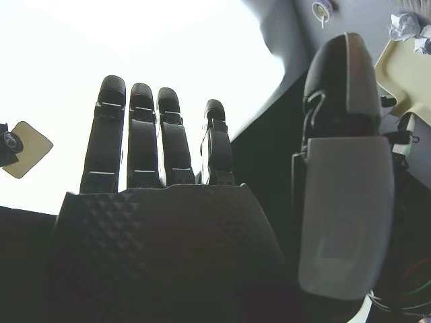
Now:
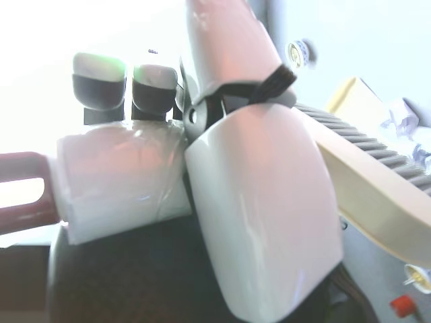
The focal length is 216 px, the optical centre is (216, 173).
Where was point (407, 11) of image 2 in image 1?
out of view
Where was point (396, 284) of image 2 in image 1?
out of view
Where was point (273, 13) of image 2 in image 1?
out of view
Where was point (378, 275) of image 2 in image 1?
out of view
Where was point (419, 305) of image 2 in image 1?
out of view
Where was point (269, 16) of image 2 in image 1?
out of view
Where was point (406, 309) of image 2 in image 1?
out of view
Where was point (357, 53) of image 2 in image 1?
out of view
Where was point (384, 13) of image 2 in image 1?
out of view
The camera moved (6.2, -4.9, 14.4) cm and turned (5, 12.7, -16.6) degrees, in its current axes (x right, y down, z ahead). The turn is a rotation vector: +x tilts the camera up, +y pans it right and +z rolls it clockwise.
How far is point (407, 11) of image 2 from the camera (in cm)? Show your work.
In image 1: out of view, so can't triangulate
Depth by eye: about 16.0 cm
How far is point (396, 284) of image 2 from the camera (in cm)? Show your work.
In image 1: out of view, so can't triangulate
Depth by eye: about 34.9 cm
